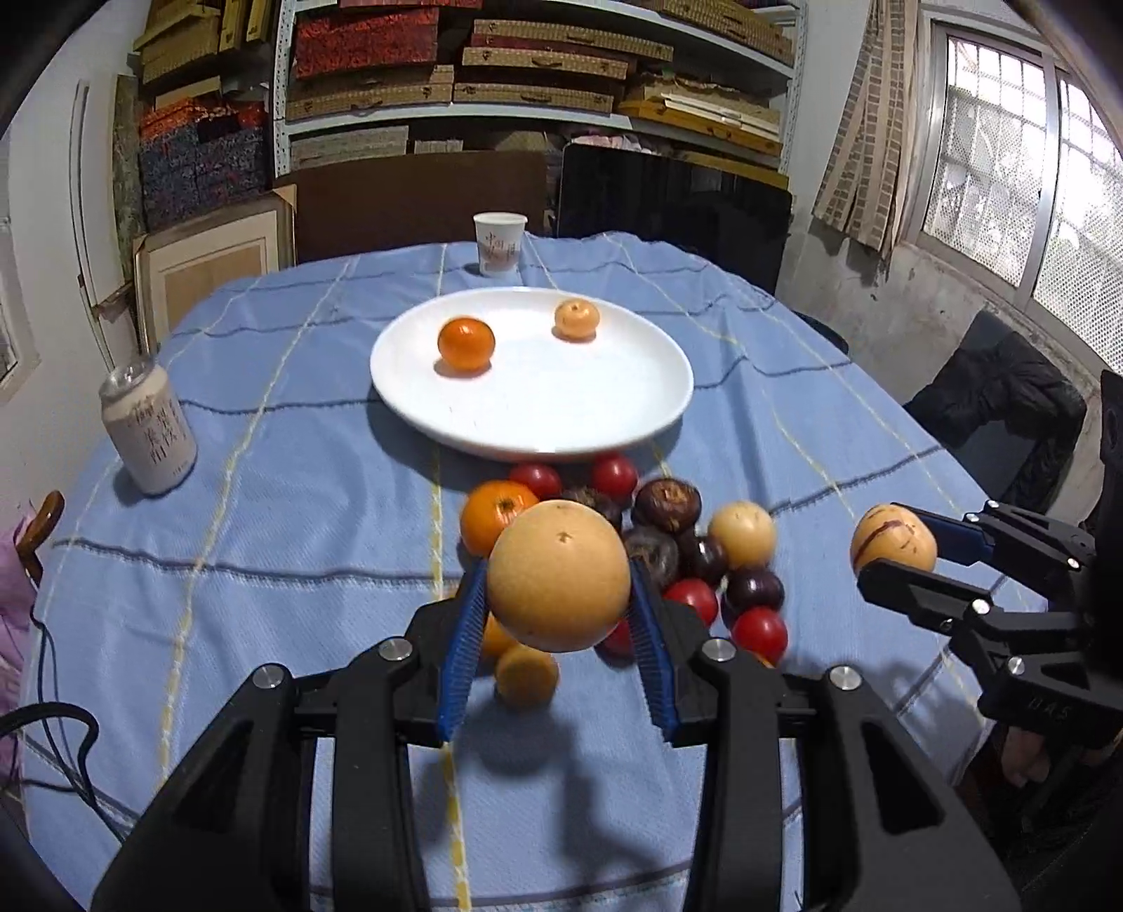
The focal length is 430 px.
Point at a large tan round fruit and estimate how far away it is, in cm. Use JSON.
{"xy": [559, 576], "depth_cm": 9.7}
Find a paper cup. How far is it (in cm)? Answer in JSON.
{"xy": [499, 243], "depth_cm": 51.7}
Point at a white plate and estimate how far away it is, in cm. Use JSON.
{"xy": [632, 414], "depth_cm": 32.6}
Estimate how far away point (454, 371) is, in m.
0.346
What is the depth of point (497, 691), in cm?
17.4
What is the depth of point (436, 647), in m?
0.080
